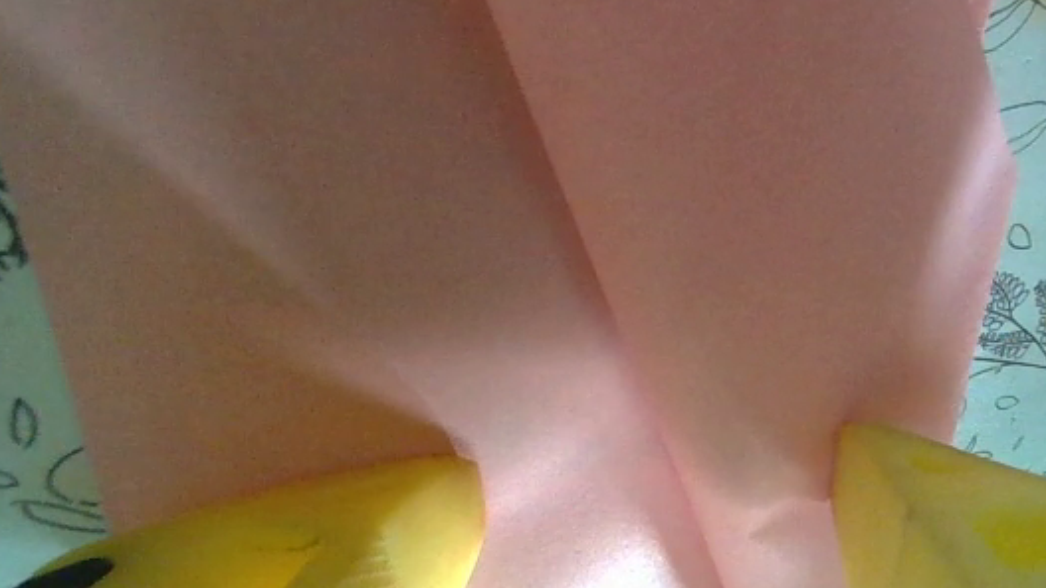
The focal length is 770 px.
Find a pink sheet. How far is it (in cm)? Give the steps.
Location: (634, 224)
Edge pixels: (14, 184), (1009, 184)
Apparent size = 1009 - 14 = 995 px
True size ≈ 11.0 cm
Depth = focal length · true size / apparent size = 770 · 11.0 / 995 = 8.5 cm
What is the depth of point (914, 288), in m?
0.100
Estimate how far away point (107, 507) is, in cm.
7.3
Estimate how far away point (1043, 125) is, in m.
0.108
